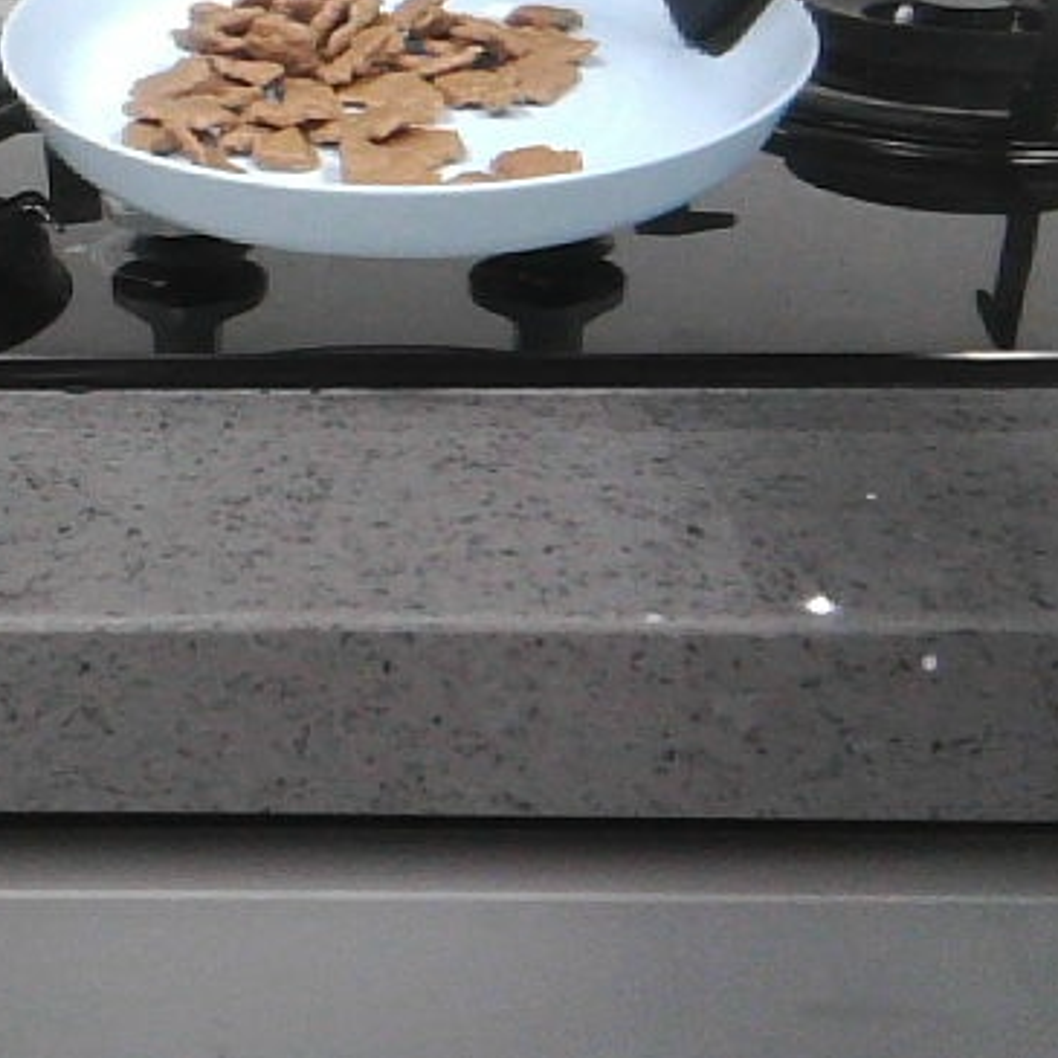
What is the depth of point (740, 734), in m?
0.240
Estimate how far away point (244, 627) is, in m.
0.234
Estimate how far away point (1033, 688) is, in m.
0.236
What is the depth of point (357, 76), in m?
0.328
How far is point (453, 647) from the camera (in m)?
0.234
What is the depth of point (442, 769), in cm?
24.4
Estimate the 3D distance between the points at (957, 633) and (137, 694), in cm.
13.5
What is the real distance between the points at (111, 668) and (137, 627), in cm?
0.9
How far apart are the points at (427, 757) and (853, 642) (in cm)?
7.3
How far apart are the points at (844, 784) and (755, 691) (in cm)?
2.5
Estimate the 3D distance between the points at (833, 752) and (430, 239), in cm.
11.3
